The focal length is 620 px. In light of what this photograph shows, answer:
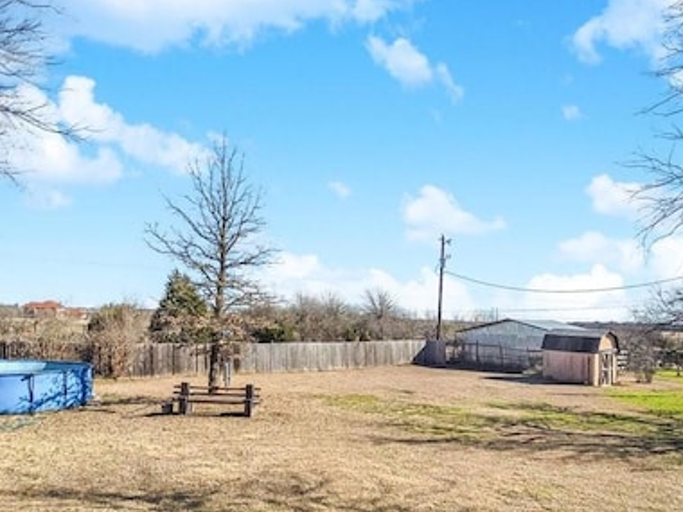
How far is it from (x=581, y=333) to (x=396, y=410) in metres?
20.1

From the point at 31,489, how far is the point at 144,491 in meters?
1.37

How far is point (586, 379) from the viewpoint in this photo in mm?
31081

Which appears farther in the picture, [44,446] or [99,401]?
[99,401]

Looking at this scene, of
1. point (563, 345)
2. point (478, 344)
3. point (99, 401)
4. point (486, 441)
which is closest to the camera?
point (486, 441)

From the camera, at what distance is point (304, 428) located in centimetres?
1348

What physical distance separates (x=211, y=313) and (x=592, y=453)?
1094cm

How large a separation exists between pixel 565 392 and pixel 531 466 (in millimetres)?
17423

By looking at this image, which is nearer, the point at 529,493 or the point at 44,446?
the point at 529,493

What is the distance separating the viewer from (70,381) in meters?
15.9

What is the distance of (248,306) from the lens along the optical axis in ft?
60.4

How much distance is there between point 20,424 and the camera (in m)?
12.9

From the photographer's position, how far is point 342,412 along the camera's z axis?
16.6 meters

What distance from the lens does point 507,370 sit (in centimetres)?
3839

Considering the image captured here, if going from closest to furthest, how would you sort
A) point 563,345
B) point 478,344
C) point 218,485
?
1. point 218,485
2. point 563,345
3. point 478,344

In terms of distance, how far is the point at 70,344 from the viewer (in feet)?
79.8

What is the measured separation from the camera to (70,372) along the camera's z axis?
52.4 feet

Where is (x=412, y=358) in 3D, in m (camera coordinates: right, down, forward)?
(4.66, 6.78, 40.33)

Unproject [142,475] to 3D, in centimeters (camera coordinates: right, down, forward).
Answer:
(-276, 307, 856)

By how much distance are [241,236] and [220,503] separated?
40.4 feet

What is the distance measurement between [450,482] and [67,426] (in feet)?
27.5

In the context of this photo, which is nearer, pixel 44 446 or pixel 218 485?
pixel 218 485

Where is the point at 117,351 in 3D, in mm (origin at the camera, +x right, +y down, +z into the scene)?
(-8914, 3861, 24957)
